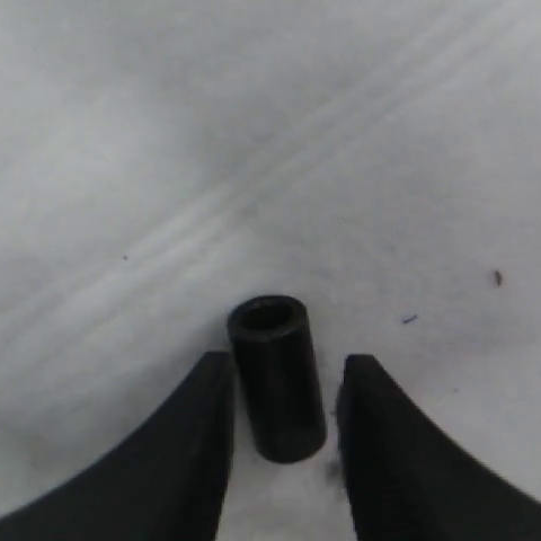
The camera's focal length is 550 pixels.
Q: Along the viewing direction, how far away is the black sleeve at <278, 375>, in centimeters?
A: 11.9 centimeters
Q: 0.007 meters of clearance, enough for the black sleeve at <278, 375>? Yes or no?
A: no
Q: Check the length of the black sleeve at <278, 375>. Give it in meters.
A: 0.038 meters
